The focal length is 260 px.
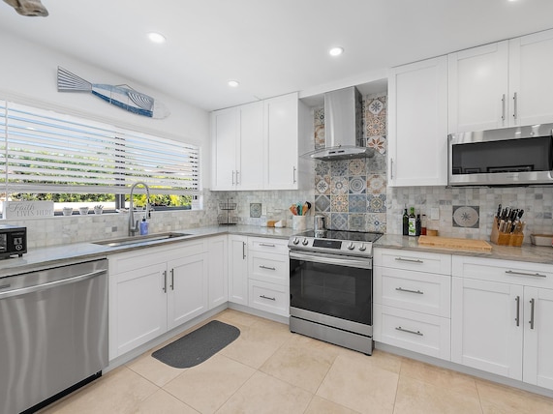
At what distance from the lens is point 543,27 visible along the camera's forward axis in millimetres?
1780

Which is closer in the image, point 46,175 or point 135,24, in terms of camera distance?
point 135,24

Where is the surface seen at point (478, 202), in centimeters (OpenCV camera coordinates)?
(184, -4, 227)

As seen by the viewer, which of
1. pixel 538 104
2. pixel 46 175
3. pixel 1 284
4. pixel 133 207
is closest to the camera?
pixel 1 284

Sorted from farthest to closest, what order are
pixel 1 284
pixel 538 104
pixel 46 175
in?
1. pixel 46 175
2. pixel 538 104
3. pixel 1 284

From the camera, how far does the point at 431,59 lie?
7.24 feet

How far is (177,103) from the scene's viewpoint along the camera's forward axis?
3.24 m

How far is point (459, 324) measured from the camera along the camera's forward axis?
6.07ft

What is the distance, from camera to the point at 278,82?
2750 mm

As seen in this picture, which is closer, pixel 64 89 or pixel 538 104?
pixel 538 104

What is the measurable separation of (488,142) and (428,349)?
167 centimetres

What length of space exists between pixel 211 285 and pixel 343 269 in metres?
1.47

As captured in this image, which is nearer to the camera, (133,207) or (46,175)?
(46,175)

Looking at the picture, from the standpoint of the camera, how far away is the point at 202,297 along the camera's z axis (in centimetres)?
277

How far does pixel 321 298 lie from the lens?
2.37m

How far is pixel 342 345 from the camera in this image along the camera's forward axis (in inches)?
89.2

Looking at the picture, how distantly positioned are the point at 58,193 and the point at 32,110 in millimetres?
684

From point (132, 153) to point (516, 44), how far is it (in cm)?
354

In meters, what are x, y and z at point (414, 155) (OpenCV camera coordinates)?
(1.26, -0.47, 2.30)

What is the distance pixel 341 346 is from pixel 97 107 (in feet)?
10.2

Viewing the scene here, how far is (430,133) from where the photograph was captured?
7.29 feet

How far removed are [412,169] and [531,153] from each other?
798 millimetres

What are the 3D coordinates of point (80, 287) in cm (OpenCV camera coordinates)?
(-131, 54, 182)
